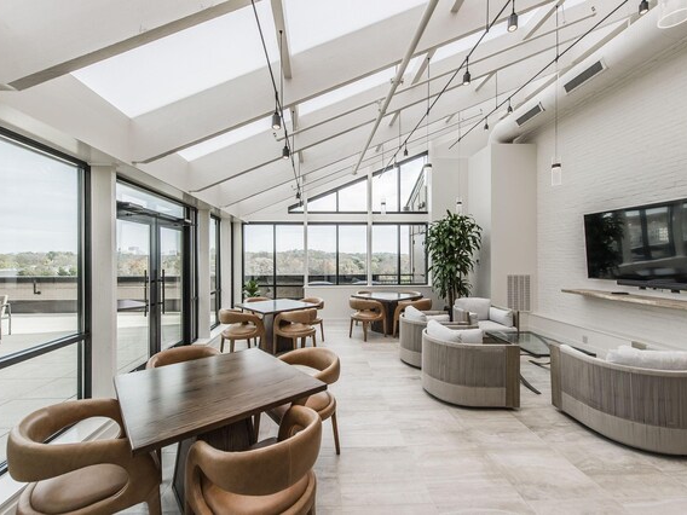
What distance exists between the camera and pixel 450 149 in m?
8.34

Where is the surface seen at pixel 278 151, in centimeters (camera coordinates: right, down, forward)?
(-92, -149, 457)

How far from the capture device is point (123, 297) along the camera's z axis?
3.84 meters

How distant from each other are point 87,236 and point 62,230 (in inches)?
8.4

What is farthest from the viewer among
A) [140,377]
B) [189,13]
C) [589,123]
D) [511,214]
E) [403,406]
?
[511,214]

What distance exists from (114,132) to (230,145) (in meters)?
1.77

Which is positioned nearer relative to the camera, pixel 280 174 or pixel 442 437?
pixel 442 437

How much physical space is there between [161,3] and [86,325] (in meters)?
2.74

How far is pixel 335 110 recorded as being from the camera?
4.39 meters

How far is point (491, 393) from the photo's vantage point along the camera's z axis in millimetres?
3441

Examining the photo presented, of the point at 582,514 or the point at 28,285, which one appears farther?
the point at 28,285

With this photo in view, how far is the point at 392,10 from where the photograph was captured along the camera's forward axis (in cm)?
305

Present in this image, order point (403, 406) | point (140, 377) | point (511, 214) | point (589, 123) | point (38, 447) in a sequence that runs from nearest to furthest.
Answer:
point (38, 447) < point (140, 377) < point (403, 406) < point (589, 123) < point (511, 214)

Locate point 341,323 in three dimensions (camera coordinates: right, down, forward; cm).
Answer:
(-6, 161, 799)

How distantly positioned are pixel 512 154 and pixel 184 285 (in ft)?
22.1

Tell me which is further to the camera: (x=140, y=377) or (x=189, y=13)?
(x=140, y=377)

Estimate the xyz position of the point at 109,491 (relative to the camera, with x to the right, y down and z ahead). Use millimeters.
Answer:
(-1162, 1159, 1580)

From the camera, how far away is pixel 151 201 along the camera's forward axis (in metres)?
4.33

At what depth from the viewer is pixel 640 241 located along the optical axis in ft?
14.7

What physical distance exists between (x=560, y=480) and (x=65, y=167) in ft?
15.5

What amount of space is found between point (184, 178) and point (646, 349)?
17.5 ft

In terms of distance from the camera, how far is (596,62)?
4430mm

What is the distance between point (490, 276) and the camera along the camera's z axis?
6.83 metres
